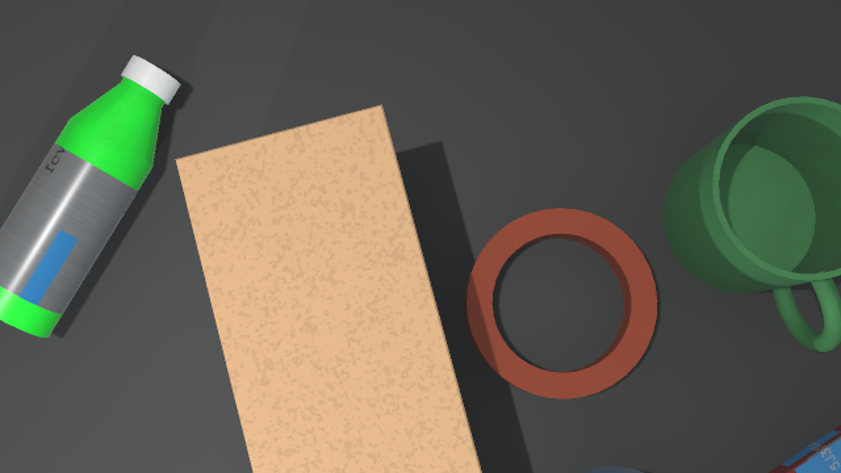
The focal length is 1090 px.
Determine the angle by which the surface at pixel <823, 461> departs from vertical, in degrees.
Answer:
90 degrees
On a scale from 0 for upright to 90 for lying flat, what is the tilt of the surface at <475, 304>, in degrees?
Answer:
89 degrees
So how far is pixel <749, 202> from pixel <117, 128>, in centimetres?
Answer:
35.4 cm
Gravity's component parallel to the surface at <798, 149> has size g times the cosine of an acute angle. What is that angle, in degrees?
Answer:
0 degrees
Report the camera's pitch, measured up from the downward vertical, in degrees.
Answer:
6 degrees
